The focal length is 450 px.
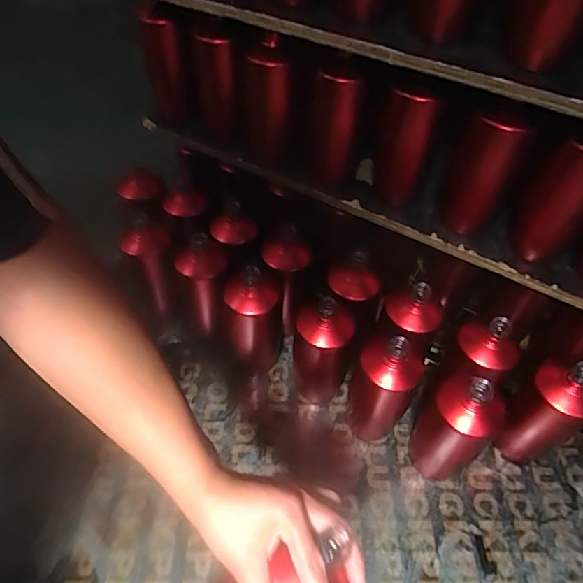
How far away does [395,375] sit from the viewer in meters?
0.54

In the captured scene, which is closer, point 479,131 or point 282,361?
point 479,131

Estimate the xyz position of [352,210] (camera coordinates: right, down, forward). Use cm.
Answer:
(9.1, -12.0, 66.6)

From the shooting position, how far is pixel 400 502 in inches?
24.11

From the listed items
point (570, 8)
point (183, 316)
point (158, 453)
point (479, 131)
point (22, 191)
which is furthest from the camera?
point (183, 316)

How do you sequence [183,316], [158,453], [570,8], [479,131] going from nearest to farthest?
[158,453] → [479,131] → [570,8] → [183,316]

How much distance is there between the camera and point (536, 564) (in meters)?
0.57

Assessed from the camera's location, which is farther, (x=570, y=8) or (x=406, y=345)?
(x=570, y=8)

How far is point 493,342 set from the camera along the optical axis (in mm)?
559

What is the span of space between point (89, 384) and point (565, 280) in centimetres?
57.6

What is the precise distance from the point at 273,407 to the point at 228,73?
49.7cm

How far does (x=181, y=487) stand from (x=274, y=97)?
1.641 ft

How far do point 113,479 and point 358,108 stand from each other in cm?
62.7

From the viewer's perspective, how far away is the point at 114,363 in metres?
0.32

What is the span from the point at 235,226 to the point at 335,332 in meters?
0.24

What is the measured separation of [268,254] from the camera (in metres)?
0.67

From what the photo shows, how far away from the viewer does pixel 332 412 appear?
0.70m

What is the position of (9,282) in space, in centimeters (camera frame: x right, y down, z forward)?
(-17.9, -0.6, 28.5)

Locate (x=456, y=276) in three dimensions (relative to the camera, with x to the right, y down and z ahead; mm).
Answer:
(301, -28, 822)

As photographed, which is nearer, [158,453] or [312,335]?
[158,453]

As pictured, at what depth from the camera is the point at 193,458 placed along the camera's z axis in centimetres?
35.1

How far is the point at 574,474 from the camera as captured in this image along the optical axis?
643 millimetres

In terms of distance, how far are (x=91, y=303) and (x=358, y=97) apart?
481mm
